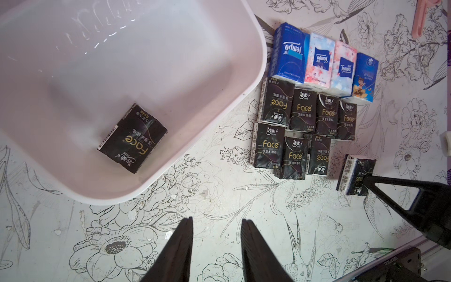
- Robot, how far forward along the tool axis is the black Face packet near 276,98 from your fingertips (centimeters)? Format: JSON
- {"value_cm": 17}
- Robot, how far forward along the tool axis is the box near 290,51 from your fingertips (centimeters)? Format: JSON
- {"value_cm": 19}
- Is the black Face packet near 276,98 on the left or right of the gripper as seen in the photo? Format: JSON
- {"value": "right"}
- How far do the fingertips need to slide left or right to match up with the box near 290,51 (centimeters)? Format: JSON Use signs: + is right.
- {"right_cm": 10}
